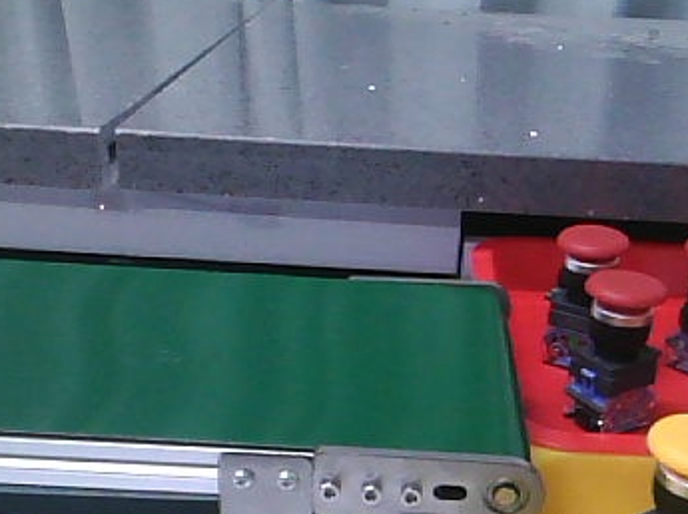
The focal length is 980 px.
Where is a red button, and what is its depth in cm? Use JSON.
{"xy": [587, 242], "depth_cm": 51.7}
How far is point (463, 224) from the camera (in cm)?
65.4
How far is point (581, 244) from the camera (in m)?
0.52
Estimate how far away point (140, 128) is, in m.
0.62
